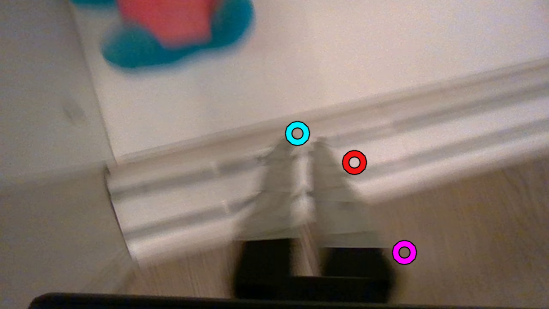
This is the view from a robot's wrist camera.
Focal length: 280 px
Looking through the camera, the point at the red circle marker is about 301 mm away.
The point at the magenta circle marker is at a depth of 389 mm.
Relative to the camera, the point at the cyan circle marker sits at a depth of 288 mm.
